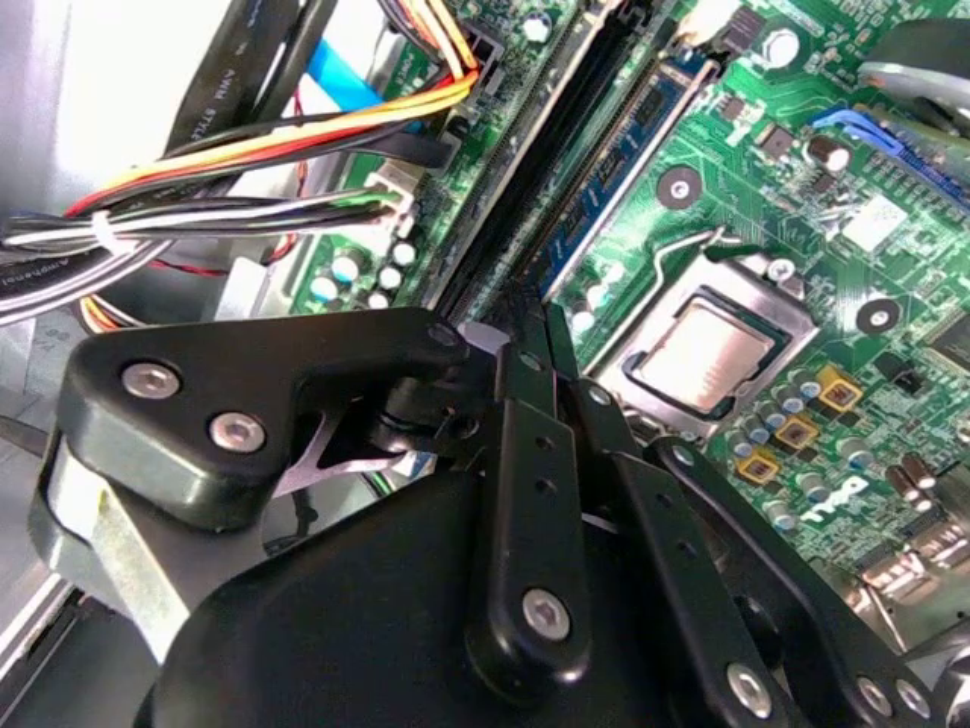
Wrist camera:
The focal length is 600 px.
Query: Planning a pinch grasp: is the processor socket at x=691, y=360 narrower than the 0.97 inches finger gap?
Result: no
